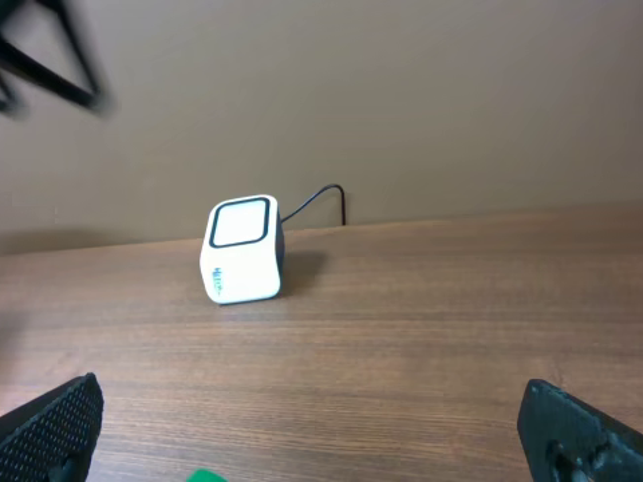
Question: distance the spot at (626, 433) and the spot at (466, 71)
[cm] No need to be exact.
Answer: 52 cm

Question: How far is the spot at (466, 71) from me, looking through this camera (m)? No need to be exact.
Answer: 0.52 m

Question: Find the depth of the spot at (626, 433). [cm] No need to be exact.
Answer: 7 cm

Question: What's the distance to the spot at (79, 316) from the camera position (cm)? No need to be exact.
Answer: 54 cm

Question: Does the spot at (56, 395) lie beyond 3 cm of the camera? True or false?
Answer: true

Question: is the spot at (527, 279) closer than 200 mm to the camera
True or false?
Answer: false

